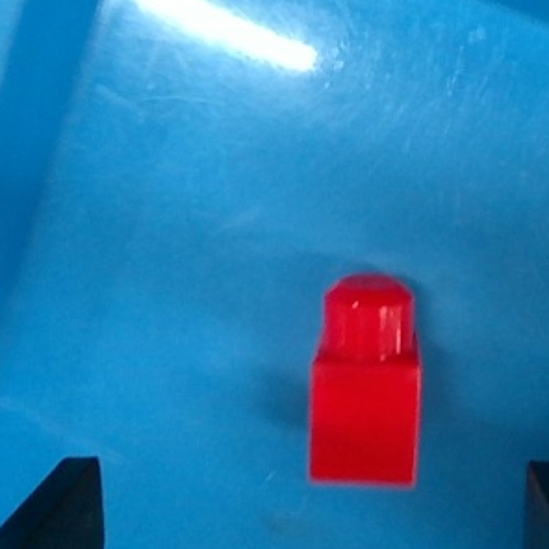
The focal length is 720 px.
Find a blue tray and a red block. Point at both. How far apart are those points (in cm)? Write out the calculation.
Blue tray: at (21, 151), depth ≈ 21.4 cm
Red block: at (366, 381), depth ≈ 20.2 cm
Offset in the image plane ≈ 12.2 cm
Depth offset = 21.4 - 20.2 = 1.2 cm
Total distance = √(offset in the image plane² + depth offset²) = √(12.2² + 1.2²) = 12.3 cm
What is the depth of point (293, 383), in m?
0.24
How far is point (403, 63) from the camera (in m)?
0.22
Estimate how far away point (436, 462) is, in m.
0.24
